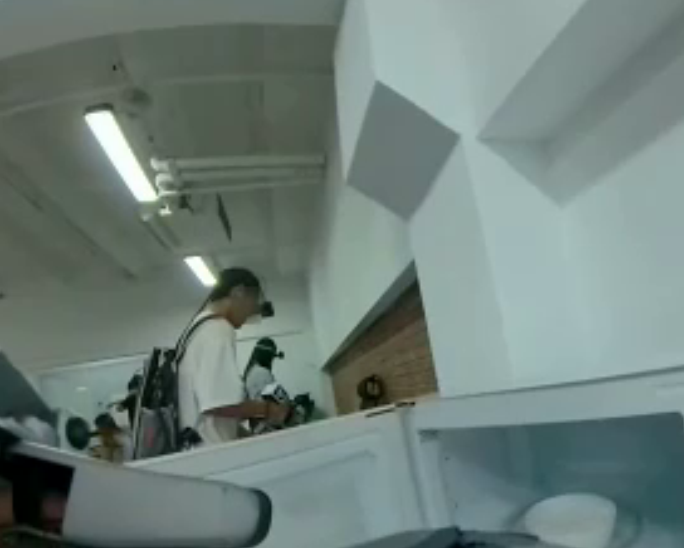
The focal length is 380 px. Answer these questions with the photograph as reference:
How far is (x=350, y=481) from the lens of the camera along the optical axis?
0.351 m

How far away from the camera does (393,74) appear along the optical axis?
718 millimetres

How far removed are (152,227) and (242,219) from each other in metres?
0.856

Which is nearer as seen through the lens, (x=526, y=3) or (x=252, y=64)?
(x=526, y=3)

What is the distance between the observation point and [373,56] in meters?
0.730

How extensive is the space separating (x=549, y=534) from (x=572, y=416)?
0.501 feet

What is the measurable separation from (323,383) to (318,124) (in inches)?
109.77

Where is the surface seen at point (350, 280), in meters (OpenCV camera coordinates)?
(0.050, 0.037, 2.330)

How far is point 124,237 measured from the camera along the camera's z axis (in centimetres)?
417.3

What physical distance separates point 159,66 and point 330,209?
4.778 ft

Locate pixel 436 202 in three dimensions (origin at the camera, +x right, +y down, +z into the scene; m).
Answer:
(0.206, -0.166, 0.840)

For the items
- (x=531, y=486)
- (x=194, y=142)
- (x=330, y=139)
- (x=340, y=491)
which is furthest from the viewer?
(x=194, y=142)

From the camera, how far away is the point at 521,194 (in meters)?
0.662

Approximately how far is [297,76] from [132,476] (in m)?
2.740

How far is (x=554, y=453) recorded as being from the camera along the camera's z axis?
481 mm

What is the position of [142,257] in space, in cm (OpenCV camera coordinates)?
(-241.8, -23.9, 464.3)

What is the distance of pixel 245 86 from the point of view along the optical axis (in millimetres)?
2537

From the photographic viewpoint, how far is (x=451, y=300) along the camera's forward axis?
79.1 cm

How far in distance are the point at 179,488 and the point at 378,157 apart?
866 millimetres

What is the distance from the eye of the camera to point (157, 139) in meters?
2.910

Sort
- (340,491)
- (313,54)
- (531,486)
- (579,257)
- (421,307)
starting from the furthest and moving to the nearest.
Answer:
(313,54) → (421,307) → (579,257) → (531,486) → (340,491)

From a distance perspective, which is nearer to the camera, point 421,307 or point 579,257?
point 579,257

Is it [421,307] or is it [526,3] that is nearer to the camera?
[526,3]
